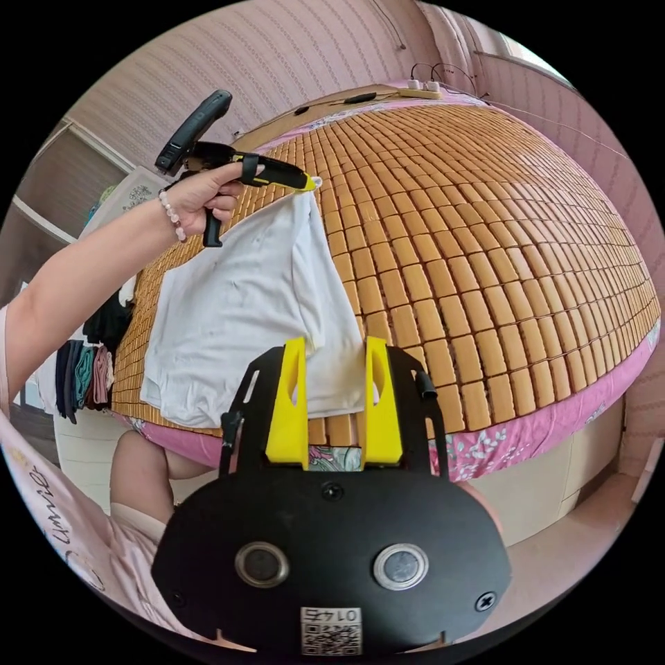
Q1. The bamboo mat near 485,229 — depth, in cm? No need to be exact. Digits only.
A1. 16

Q2. Identify the one closer to the camera: pixel 440,248 or pixel 378,207.
A2. pixel 440,248

Q3. What distance separates pixel 330,188 from the camera, in cm? No need to be exact. Digits only.
A3. 27

Q4. Quick one: how much further out is pixel 384,210 than pixel 482,421, in cm? No need to be exact. Digits only.
A4. 9

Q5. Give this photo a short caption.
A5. Handling white laundry with hand-held grippers

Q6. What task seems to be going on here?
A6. Someone seems to be folding or laying out a white garment on a bed using hand-held grippers.

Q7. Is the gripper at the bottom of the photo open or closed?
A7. It is open

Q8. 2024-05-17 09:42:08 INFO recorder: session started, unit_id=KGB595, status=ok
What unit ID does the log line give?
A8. KGB595

